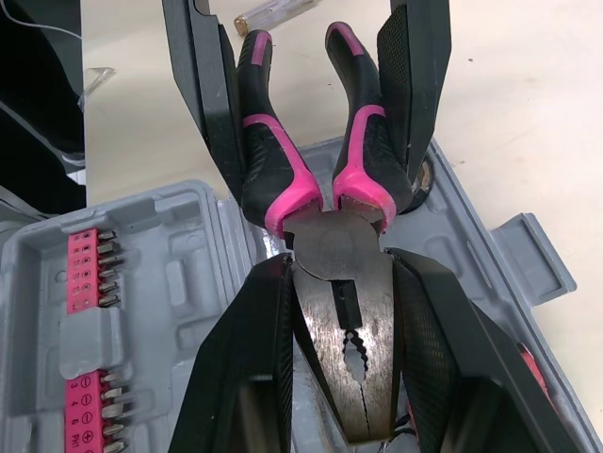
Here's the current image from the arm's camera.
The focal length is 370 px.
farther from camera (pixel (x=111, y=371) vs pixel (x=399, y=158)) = pixel (x=111, y=371)
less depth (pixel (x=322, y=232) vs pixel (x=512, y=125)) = pixel (x=322, y=232)
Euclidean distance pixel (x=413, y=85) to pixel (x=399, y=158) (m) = 0.021
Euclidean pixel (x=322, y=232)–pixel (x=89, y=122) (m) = 0.246
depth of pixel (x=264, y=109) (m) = 0.122
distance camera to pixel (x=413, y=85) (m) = 0.103
